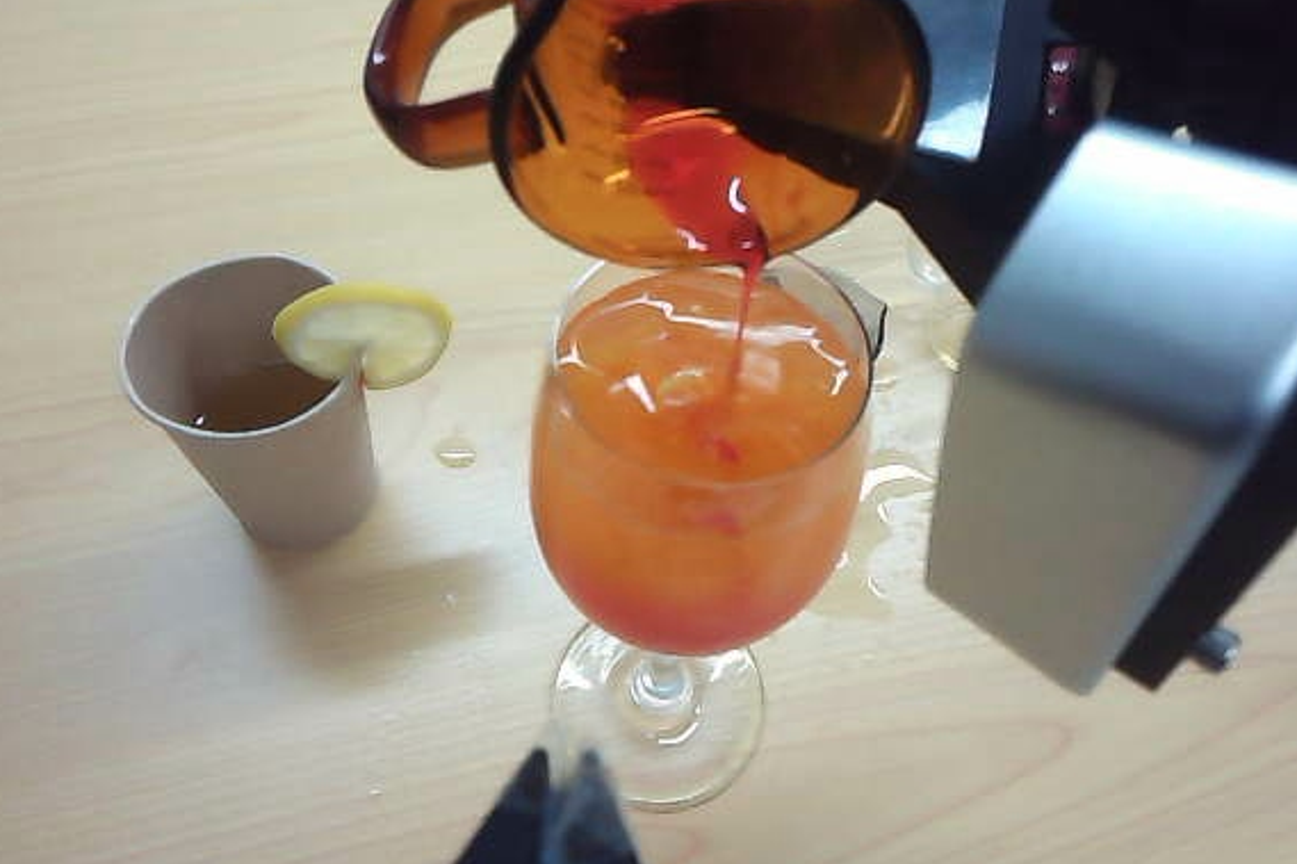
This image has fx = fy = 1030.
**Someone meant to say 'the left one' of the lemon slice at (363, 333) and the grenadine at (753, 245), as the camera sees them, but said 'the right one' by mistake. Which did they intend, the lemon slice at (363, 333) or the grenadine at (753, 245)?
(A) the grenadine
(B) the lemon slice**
B

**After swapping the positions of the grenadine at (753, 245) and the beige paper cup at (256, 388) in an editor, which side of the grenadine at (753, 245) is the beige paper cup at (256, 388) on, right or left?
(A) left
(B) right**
B

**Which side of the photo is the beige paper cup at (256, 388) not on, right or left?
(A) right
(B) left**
A

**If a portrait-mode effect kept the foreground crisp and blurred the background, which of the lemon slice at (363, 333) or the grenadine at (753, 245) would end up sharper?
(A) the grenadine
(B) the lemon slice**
A

